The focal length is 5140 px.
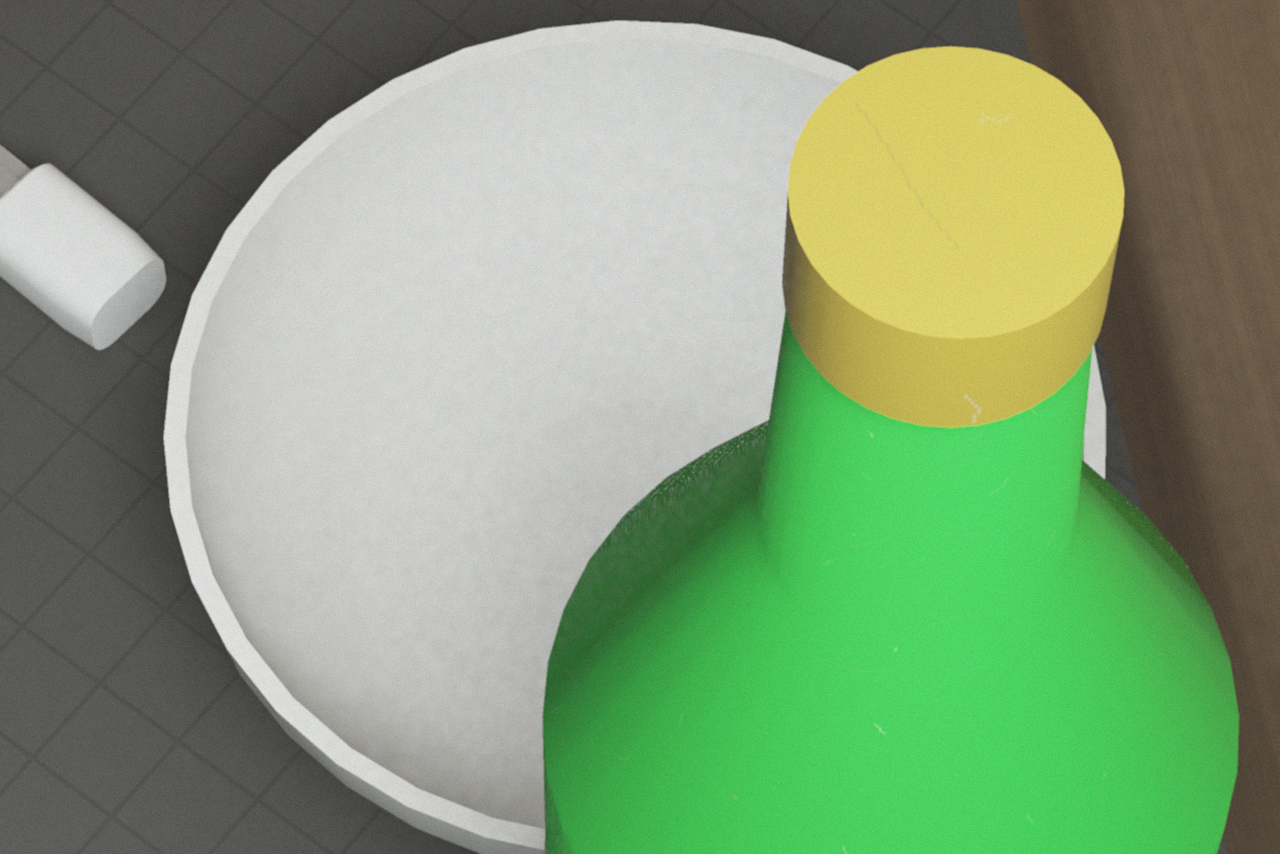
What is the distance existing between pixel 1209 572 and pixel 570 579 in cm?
9.8

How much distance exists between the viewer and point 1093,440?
0.730 metres

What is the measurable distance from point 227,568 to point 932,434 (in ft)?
0.924

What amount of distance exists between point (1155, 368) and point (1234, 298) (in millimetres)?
64

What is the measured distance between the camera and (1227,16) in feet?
2.182

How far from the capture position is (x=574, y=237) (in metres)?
0.782

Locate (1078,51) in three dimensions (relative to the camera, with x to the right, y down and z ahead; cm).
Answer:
(6.6, -5.7, 77.4)

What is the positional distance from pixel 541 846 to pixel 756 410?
0.105 metres

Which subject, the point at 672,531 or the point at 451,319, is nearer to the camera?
the point at 672,531

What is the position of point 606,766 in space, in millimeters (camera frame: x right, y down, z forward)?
(-4, 36, 544)

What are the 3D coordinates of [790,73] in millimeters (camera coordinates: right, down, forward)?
(22, -52, 760)

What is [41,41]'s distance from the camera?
2.677 feet

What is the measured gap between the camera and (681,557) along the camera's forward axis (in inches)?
20.92

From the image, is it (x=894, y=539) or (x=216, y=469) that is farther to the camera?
(x=216, y=469)

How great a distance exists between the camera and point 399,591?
76.7 centimetres

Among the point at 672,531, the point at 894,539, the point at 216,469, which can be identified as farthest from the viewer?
the point at 216,469

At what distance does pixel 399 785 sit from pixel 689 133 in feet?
0.405

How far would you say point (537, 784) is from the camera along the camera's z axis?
0.749 meters

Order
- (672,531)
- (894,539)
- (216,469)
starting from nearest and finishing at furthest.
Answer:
(894,539) → (672,531) → (216,469)

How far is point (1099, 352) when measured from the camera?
2.598 ft

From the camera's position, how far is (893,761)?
517 mm

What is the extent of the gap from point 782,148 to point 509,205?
0.042m
